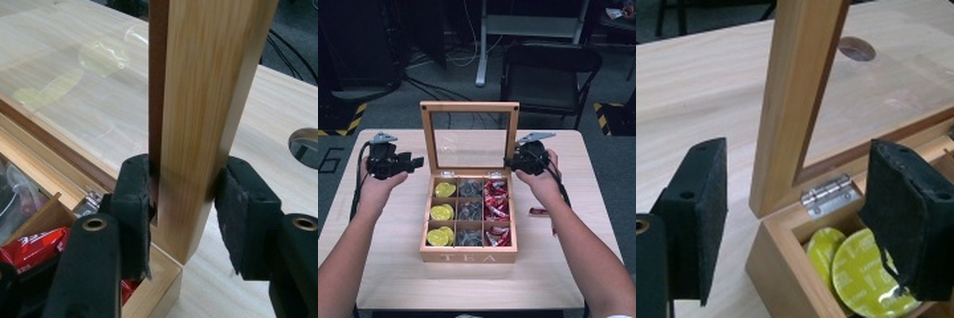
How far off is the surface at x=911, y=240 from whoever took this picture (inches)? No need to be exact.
3 in.
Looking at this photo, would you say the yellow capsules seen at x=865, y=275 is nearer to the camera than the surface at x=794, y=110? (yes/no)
No.
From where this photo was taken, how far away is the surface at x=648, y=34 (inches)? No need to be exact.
53 in.
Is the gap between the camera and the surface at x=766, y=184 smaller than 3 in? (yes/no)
No.
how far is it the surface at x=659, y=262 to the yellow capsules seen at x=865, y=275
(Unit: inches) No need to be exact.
7 in.
